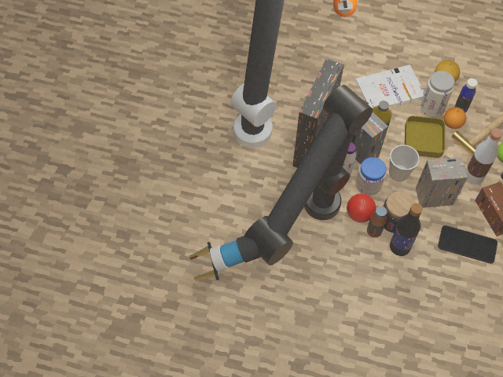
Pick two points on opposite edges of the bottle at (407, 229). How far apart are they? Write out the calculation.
True span ~ 5.7 cm
Edge pixels: (397, 225), (417, 233)
Span in the image = sqrt((417 - 397)**2 + (233 - 225)**2) = 22 px
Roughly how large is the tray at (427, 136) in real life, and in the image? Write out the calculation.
True span ~ 12.3 cm
Edge pixels: (405, 136), (445, 136)
Span in the image = 445 - 405 = 40 px
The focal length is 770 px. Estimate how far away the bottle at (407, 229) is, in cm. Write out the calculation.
Depth = focal length * true span / span in the image = 770 * 5.7 / 22 = 199.5 cm
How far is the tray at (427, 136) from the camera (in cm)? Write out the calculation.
Depth = focal length * true span / span in the image = 770 * 12.3 / 40 = 236.8 cm
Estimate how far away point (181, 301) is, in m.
2.083
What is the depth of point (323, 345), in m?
2.030
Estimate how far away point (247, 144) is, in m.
2.310
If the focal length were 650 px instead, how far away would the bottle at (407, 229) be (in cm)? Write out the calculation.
Depth = focal length * true span / span in the image = 650 * 5.7 / 22 = 168.4 cm
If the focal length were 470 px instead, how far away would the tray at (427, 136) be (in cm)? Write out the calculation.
Depth = focal length * true span / span in the image = 470 * 12.3 / 40 = 144.5 cm
